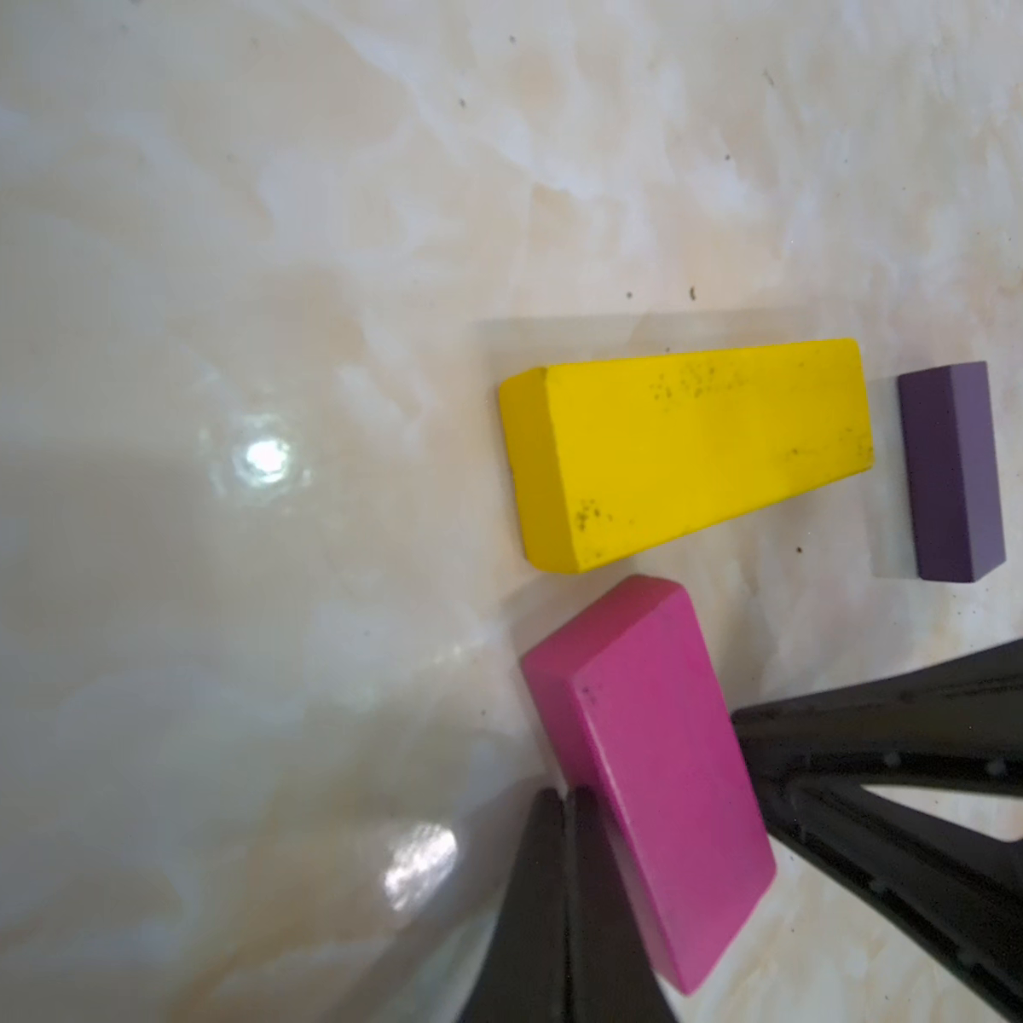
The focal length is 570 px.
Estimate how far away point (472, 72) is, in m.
0.10
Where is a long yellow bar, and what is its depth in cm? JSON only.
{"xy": [687, 453], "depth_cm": 10.0}
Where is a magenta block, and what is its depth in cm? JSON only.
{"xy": [649, 777], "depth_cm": 9.1}
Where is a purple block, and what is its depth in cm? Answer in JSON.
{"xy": [947, 471], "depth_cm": 16.8}
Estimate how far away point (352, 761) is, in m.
0.08
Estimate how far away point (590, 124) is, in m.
0.11
